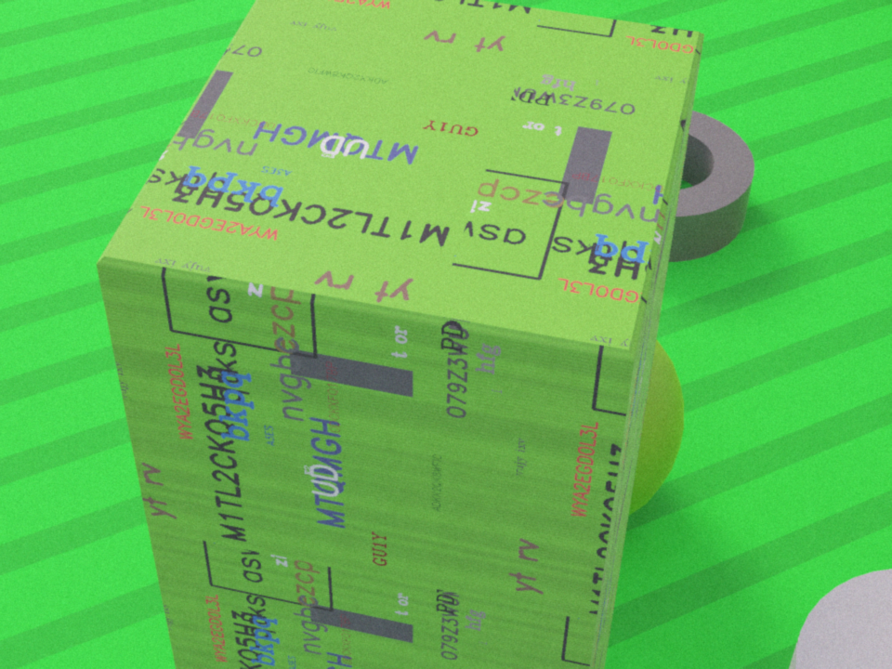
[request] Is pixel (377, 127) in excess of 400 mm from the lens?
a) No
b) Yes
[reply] a
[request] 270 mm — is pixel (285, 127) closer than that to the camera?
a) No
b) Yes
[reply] b
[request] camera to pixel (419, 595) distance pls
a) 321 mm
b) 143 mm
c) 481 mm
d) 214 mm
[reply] d
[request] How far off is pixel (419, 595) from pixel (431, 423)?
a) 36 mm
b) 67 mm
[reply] a
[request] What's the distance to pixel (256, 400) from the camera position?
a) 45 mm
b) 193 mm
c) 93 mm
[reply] b
